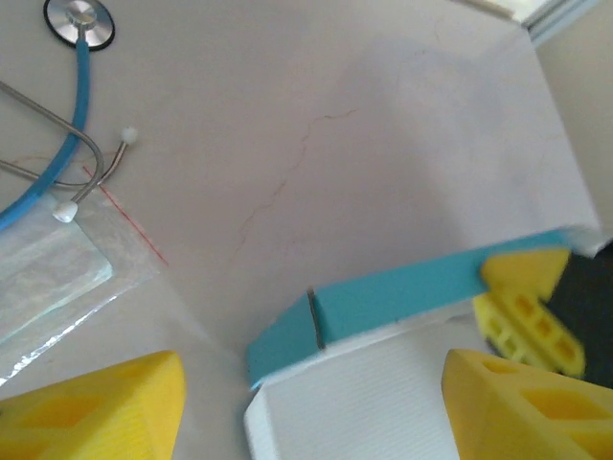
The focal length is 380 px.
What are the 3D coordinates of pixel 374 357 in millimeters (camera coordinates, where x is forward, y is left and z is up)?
(314, -56, -107)

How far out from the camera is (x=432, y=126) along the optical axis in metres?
0.445

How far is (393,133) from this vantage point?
0.410 metres

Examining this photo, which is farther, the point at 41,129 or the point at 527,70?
the point at 527,70

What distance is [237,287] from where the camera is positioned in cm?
28.2

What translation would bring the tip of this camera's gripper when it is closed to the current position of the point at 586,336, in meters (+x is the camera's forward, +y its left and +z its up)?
(0.059, -0.113, -0.009)

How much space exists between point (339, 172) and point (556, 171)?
38.2 centimetres

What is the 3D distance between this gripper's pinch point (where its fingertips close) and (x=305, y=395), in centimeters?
20.5

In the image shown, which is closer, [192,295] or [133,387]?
[133,387]

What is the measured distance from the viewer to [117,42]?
0.298 m

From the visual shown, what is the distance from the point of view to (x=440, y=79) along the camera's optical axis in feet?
1.579

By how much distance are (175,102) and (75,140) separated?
0.275 feet

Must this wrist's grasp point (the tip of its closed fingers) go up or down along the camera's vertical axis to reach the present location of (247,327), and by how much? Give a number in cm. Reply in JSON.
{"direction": "down", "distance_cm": 3.7}

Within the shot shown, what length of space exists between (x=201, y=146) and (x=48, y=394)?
25.6cm

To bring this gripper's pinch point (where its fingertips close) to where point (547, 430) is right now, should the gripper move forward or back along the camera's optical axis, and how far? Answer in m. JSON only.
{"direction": "back", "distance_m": 0.036}

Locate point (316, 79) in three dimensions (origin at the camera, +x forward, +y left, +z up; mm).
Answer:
(384, -10, 154)

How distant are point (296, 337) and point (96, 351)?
0.135 m

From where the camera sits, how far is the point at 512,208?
0.468 m

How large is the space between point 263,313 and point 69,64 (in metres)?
0.234

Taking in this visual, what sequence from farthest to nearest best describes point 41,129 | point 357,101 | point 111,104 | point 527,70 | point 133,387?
point 527,70, point 357,101, point 111,104, point 41,129, point 133,387

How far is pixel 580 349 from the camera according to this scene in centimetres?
15.4

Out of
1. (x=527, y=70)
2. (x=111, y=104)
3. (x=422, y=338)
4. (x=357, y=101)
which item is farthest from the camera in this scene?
(x=527, y=70)

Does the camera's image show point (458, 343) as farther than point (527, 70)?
No

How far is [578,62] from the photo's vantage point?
0.628m

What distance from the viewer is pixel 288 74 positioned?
14.53 inches

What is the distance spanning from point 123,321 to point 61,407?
0.613 feet

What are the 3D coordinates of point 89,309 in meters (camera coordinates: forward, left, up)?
(0.235, 0.137, -0.050)
